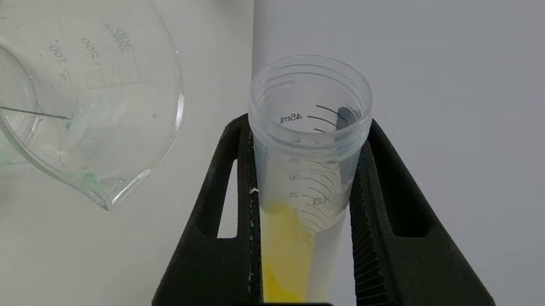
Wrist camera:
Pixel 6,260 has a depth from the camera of 7.6 inches.
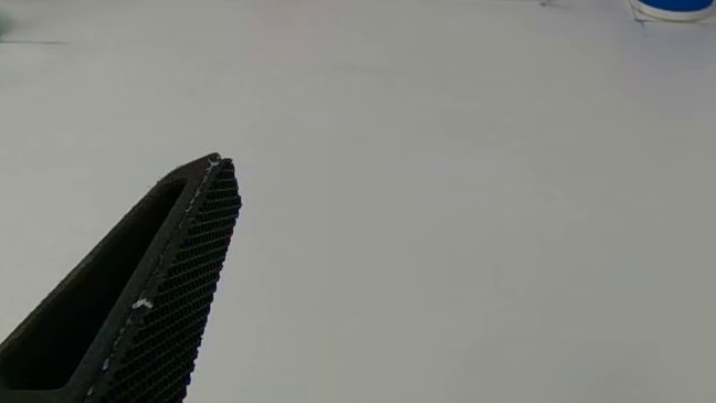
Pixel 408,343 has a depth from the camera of 10.7 inches.
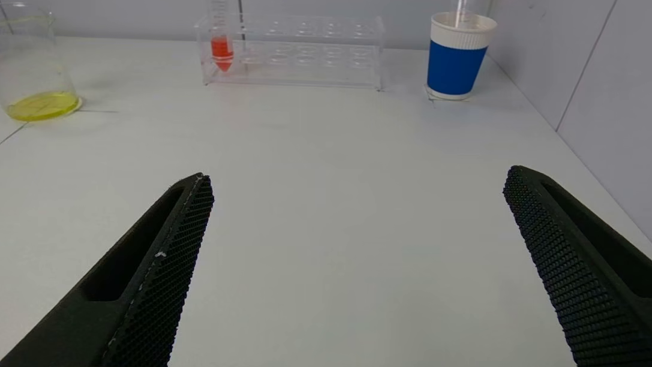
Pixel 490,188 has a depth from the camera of 14.0 inches.
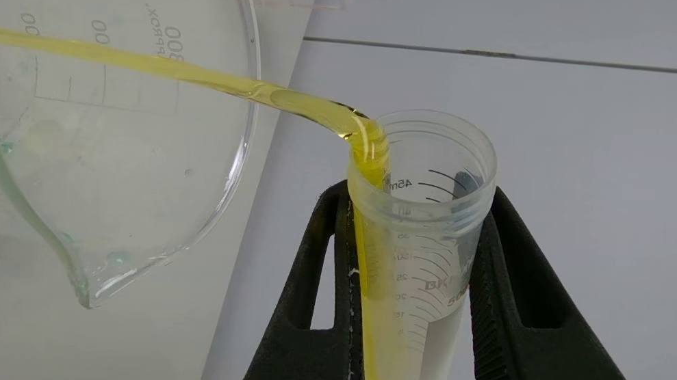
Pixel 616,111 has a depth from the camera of 14.0 inches.
